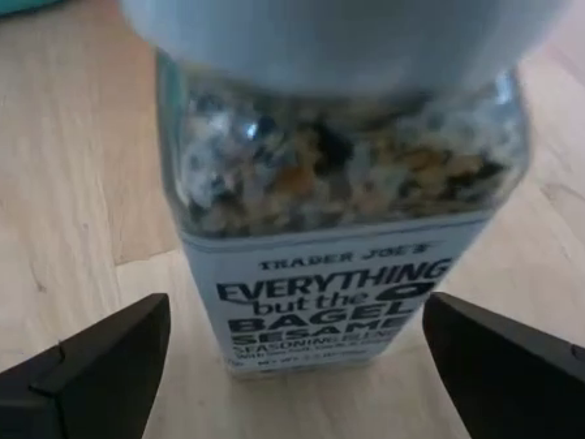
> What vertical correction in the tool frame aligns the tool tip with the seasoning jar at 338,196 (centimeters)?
4.3 cm up
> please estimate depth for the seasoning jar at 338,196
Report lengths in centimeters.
5.0 cm
